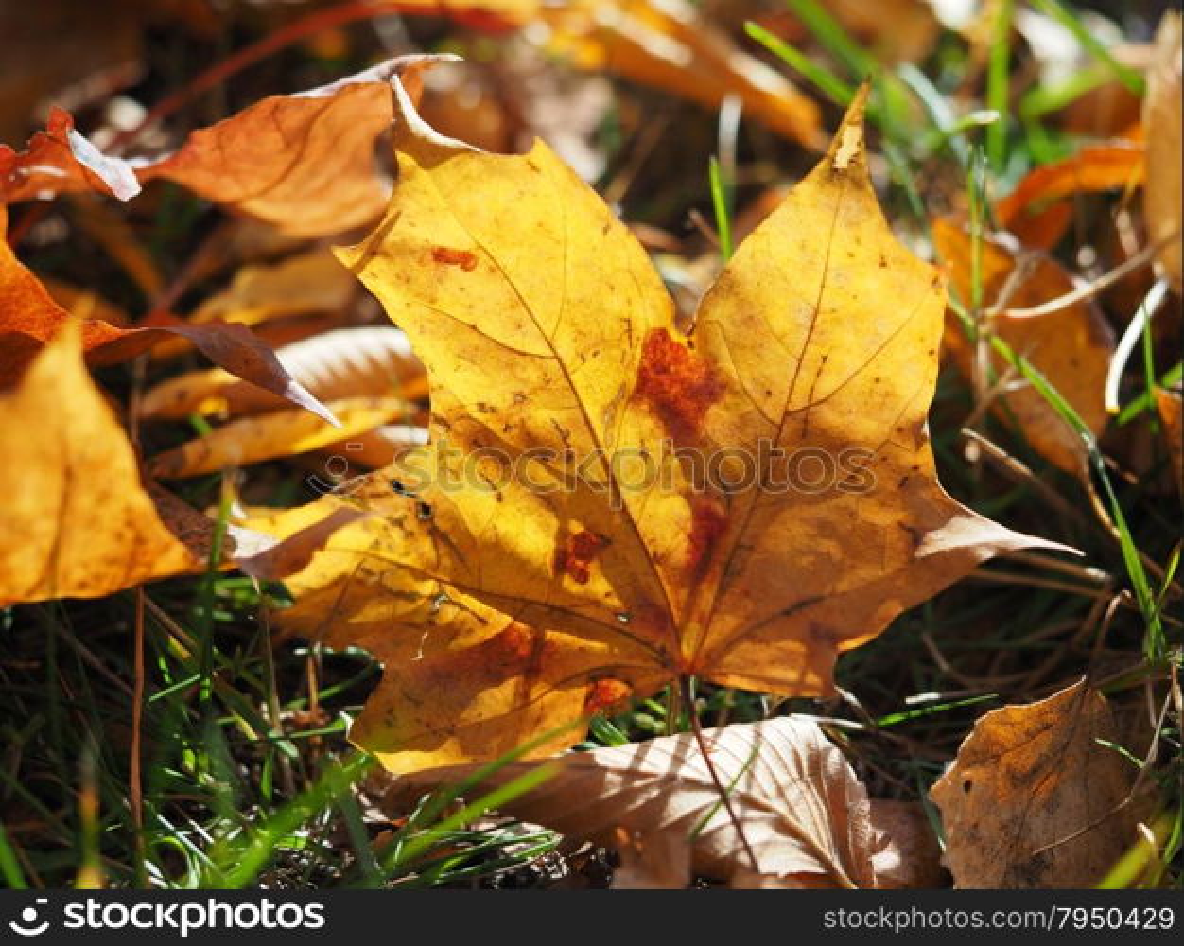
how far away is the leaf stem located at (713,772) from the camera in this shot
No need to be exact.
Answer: around 0.26 metres
